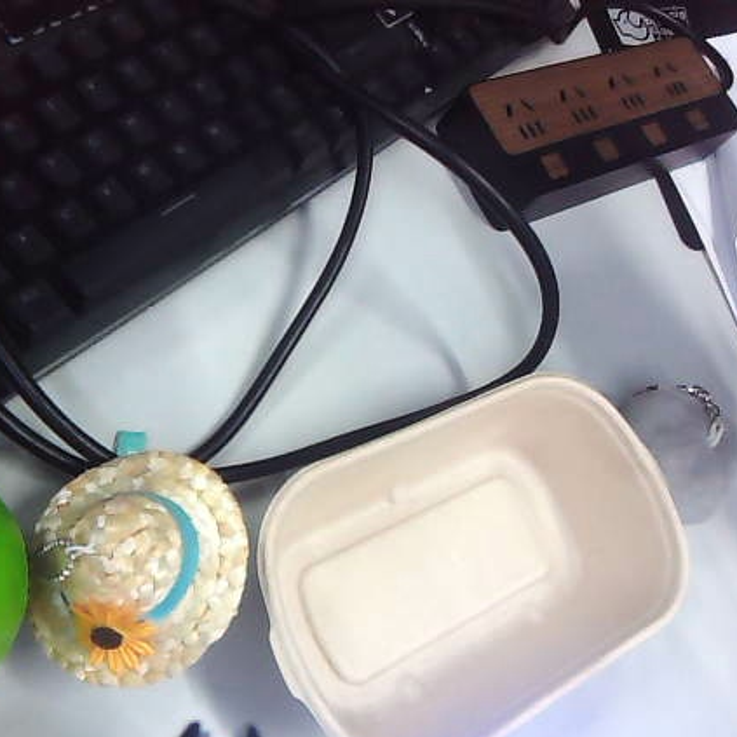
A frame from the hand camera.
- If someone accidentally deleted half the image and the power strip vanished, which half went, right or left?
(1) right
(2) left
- (1)
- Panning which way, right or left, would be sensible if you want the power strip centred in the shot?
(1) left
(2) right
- (2)
